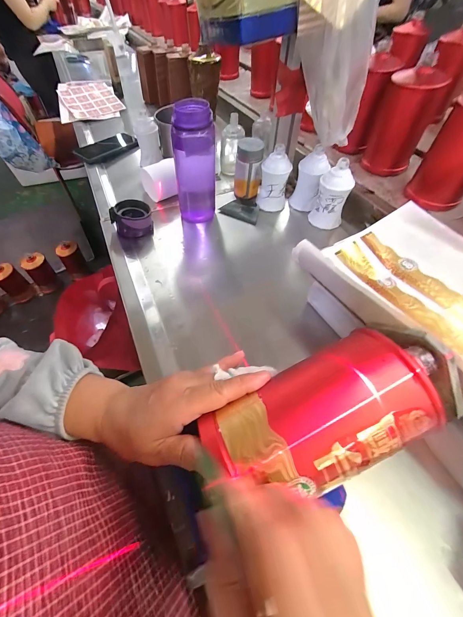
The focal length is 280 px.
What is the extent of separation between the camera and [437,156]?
18.79 inches

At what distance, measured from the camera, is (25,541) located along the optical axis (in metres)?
0.17

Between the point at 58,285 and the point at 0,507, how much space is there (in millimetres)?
1167

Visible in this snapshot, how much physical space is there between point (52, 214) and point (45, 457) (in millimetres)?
1624

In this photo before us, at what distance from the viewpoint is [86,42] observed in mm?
1416

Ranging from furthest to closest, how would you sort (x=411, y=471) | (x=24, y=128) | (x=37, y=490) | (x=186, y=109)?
1. (x=24, y=128)
2. (x=186, y=109)
3. (x=411, y=471)
4. (x=37, y=490)

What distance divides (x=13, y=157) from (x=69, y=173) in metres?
0.83

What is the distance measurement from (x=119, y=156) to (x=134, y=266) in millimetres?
353

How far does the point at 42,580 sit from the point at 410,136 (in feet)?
2.46

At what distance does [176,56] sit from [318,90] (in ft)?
2.06

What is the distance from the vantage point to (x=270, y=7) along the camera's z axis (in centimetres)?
31.3

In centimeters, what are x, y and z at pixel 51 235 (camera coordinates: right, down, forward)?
(-93.7, -39.4, 130.4)

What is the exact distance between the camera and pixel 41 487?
19.0 centimetres

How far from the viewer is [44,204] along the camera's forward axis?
1.55 metres

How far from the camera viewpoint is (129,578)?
0.736 feet

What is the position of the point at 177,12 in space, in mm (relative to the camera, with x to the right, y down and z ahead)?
(-277, -1501, 1214)

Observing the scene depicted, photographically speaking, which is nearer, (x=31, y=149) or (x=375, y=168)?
(x=375, y=168)

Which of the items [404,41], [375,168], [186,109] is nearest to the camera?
[186,109]

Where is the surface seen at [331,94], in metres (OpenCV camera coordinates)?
(0.139, -0.309, 0.377)

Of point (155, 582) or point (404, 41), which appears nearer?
point (155, 582)

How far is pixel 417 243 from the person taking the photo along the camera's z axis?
42.5cm

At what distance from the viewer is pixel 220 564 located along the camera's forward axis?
0.486 ft

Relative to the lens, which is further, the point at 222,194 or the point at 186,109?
the point at 222,194
